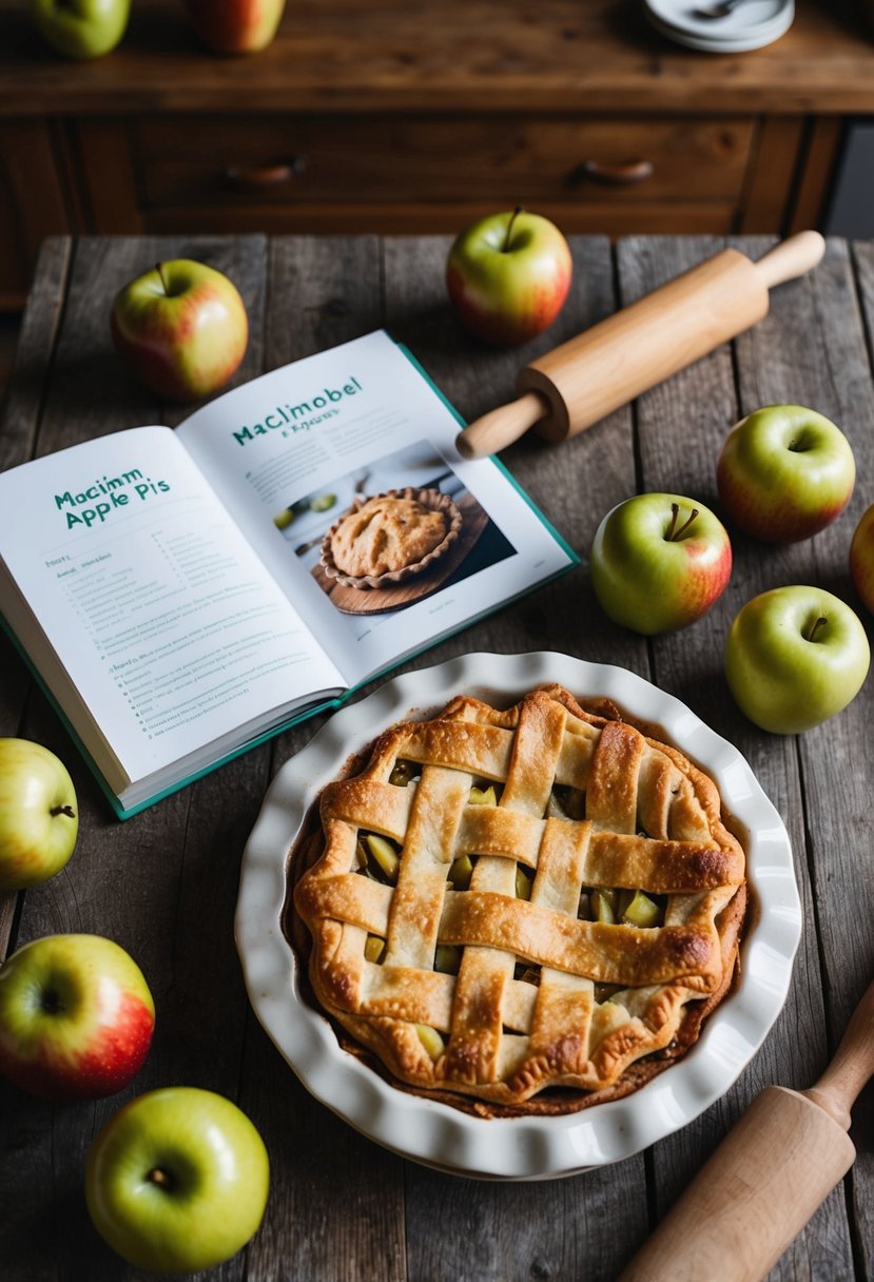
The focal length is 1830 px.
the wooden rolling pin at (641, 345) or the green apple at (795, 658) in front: green apple
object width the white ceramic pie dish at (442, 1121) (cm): 26
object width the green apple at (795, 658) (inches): 3
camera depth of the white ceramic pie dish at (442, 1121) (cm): 83
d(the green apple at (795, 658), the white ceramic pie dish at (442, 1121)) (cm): 30
